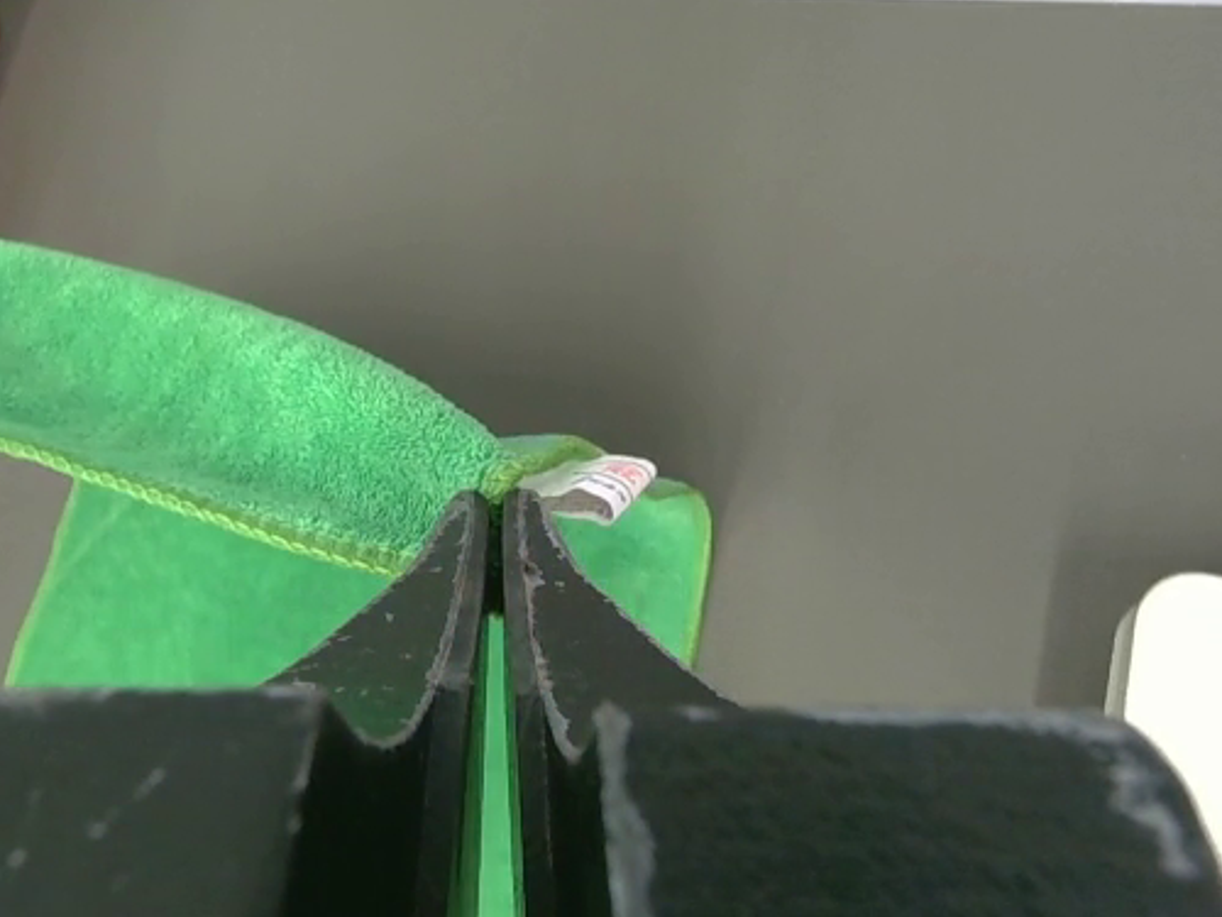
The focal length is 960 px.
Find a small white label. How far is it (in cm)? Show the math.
Location: (597, 490)
Endpoints: (585, 462), (597, 520)
Span in the image = sqrt((597 - 585)^2 + (520 - 462)^2) = 59 px
True span: about 1.0 cm
Depth = focal length * true span / span in the image = 960 * 1.0 / 59 = 16.3 cm
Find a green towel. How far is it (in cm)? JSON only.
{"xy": [260, 465], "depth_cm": 16.9}
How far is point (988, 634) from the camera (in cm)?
31.7
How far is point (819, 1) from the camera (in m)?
0.40
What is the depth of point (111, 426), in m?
0.18
